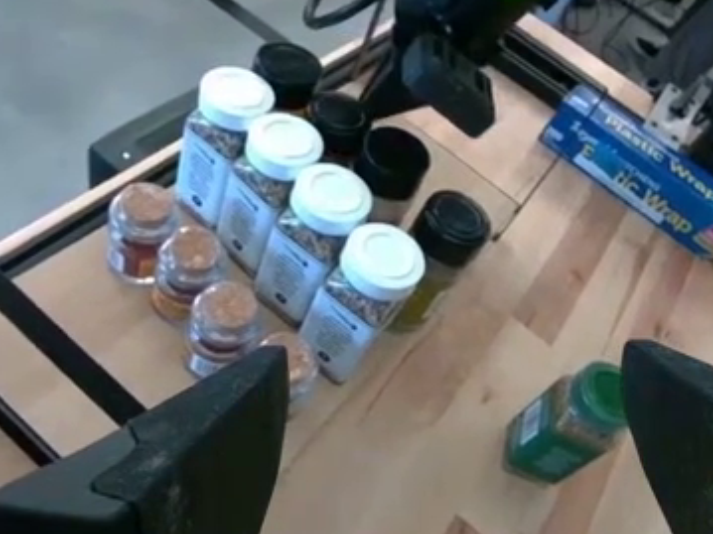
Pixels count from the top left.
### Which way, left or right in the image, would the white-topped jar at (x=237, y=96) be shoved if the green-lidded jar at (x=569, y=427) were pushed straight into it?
left

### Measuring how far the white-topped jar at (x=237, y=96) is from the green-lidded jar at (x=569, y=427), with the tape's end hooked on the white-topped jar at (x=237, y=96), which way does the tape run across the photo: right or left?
right

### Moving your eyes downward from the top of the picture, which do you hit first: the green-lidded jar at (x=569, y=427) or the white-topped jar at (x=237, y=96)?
the white-topped jar

